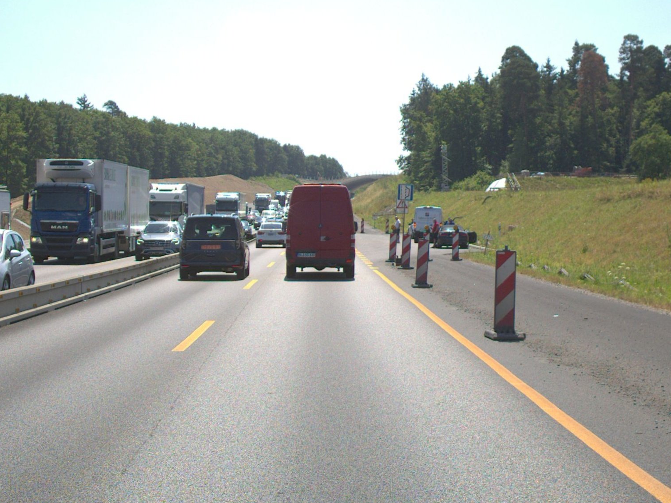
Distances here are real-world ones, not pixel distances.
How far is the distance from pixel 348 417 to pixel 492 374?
3922 mm

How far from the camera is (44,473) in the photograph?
9.44m

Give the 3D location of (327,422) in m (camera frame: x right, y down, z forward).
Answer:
(-0.07, 1.33, 11.93)

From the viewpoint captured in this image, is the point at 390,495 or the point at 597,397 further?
the point at 597,397

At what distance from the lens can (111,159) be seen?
59.7 meters

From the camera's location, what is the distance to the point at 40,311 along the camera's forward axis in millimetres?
24497

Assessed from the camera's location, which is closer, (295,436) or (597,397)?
(295,436)

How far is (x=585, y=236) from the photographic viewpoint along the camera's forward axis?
65473 mm

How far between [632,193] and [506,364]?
52609 mm

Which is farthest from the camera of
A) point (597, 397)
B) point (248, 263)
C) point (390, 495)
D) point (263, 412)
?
point (248, 263)

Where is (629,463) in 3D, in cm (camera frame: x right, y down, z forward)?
(192, 138, 998)

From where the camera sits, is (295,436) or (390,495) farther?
(295,436)

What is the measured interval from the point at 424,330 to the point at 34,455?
12.8 metres

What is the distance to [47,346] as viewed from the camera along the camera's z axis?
62.9 feet

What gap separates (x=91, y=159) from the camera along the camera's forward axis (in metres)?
58.9

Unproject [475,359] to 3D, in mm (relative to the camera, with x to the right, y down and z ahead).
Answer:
(1653, 1262, 17932)

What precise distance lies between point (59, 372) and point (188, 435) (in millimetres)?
4987

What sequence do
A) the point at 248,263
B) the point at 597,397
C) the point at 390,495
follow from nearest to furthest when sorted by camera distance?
the point at 390,495 < the point at 597,397 < the point at 248,263

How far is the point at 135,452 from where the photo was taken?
1024cm

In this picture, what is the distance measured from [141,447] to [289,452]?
42.7 inches

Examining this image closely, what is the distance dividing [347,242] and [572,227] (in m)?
32.5

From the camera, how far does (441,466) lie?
998 centimetres

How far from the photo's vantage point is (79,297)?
28434 millimetres
